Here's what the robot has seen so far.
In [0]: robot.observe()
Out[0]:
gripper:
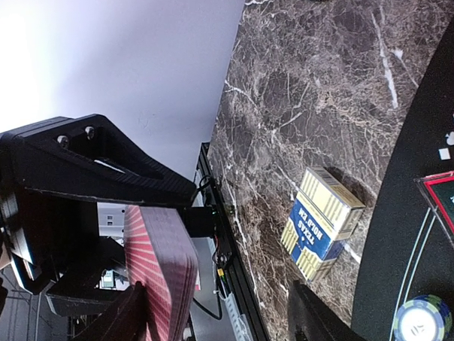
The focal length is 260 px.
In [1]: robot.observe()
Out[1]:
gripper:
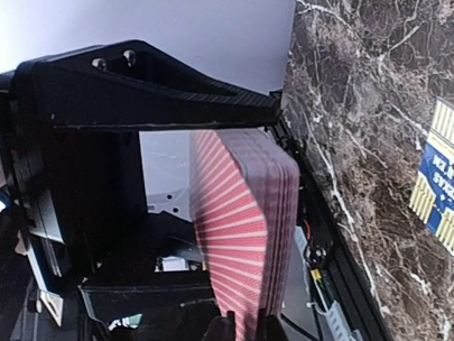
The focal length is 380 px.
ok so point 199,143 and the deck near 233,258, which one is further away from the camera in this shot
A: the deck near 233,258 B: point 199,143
B
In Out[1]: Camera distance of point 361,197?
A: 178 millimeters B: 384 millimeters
B
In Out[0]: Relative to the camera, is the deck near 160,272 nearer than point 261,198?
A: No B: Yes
B
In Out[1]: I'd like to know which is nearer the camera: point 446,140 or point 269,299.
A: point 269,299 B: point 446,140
A
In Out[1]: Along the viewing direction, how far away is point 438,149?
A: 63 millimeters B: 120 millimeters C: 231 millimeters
C
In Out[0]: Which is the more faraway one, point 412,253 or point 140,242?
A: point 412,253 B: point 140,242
A
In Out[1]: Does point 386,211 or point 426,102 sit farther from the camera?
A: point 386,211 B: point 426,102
A
